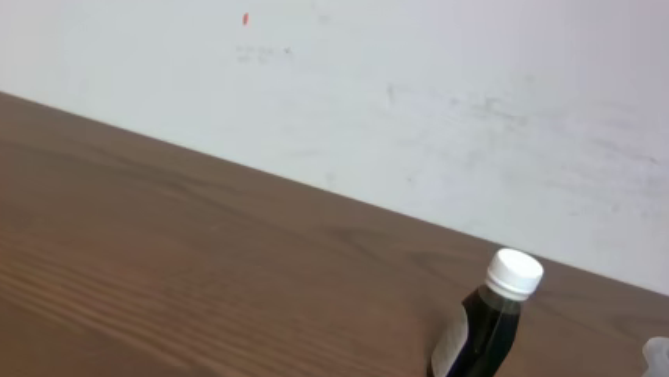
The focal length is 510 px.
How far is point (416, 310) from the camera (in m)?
0.44
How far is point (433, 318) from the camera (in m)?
0.44
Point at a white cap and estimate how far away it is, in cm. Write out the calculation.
Location: (516, 269)
Endpoints: (503, 296), (524, 254)
Size in pixels = √((524 - 503)² + (296 - 254)²) = 47 px
Real size ≈ 2.9 cm
Depth = focal length × real size / size in pixels = 510 × 2.9 / 47 = 31.5 cm
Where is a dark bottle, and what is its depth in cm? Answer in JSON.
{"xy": [477, 338], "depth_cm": 33.0}
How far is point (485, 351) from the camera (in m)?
0.33
